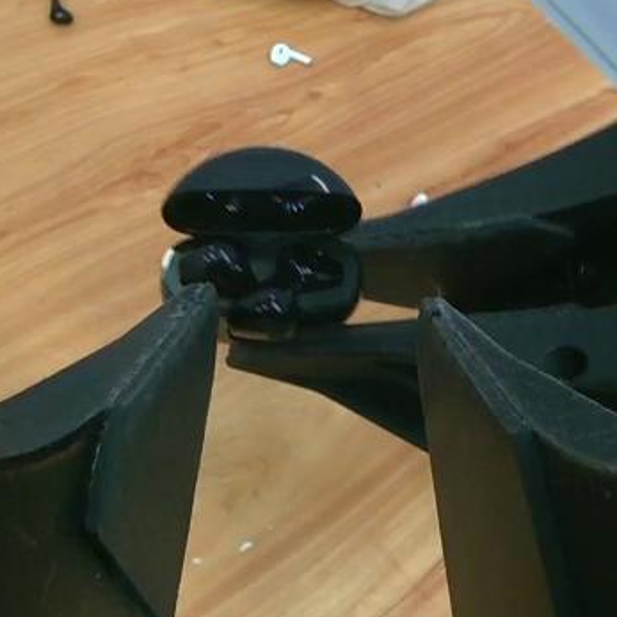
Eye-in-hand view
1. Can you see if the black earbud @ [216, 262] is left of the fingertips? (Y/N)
Y
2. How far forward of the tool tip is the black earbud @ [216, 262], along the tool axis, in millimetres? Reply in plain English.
Counting only the direction the gripper points, the black earbud @ [216, 262] is ahead of the jaw tips by 12 mm.
